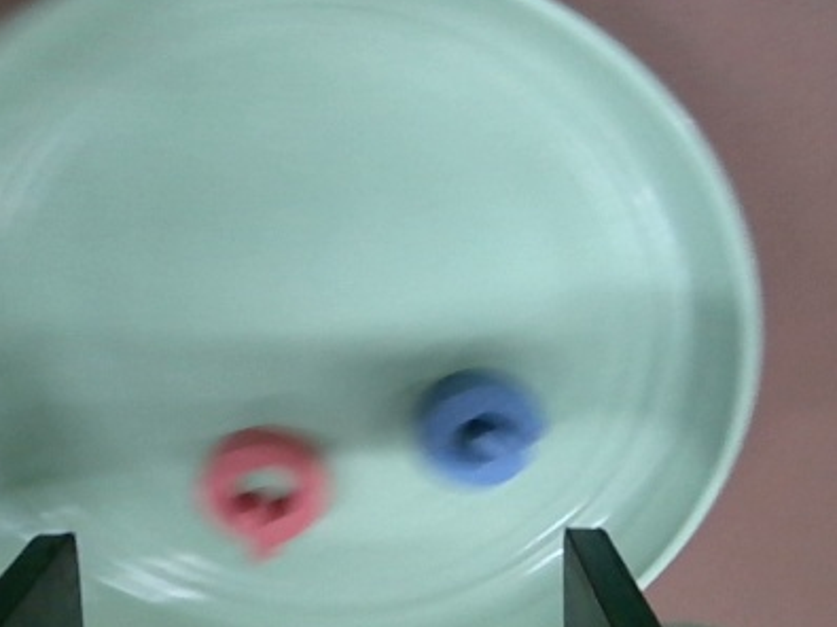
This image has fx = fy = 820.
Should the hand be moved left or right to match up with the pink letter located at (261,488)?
Confirmed: left.
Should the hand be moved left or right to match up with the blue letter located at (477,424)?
Confirmed: right.
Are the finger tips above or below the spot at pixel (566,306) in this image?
The finger tips appear below the spot at pixel (566,306) in the image.
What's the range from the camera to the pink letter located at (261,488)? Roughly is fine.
22 centimetres.
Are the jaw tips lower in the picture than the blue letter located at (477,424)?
Yes.
